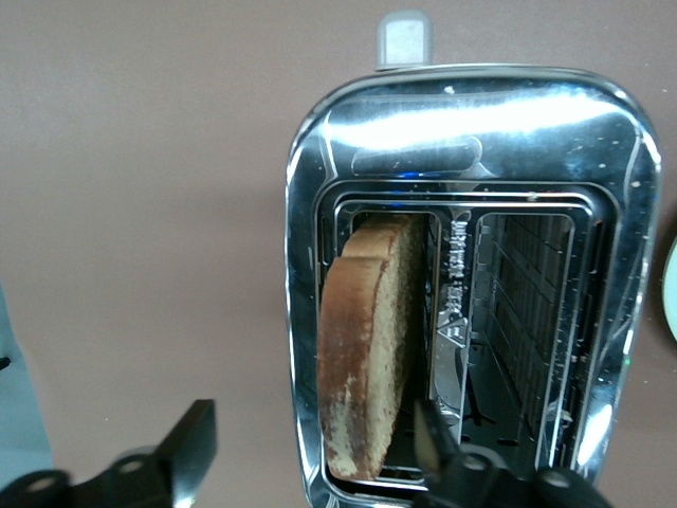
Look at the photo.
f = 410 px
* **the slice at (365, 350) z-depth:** 5.5 inches.
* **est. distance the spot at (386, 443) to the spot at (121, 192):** 13.4 inches.
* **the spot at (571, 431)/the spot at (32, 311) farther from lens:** The spot at (32, 311).
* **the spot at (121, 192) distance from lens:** 15.4 inches.
